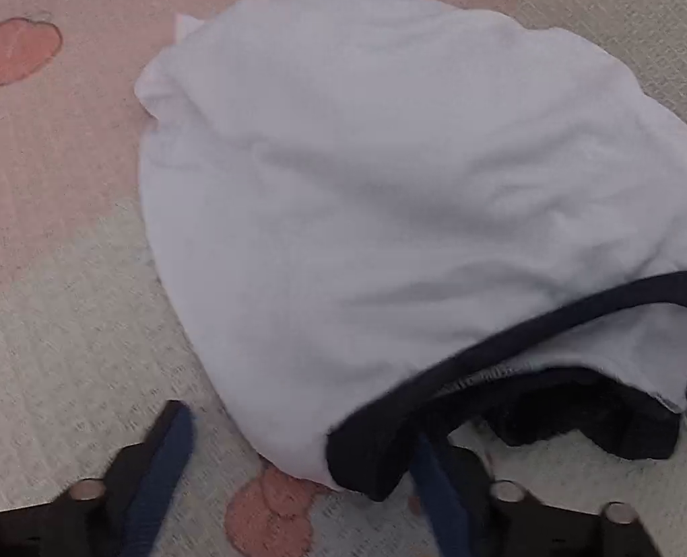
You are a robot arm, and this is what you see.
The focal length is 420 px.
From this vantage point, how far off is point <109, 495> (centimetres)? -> Roughly 6.6 centimetres from the viewpoint.
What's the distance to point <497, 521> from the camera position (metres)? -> About 0.069 metres.
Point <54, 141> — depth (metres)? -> Maybe 0.155 metres.
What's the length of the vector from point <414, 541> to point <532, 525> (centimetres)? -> Somewhere around 6.4 centimetres.
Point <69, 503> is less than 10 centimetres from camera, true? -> Yes.
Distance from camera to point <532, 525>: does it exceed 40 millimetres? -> Yes.
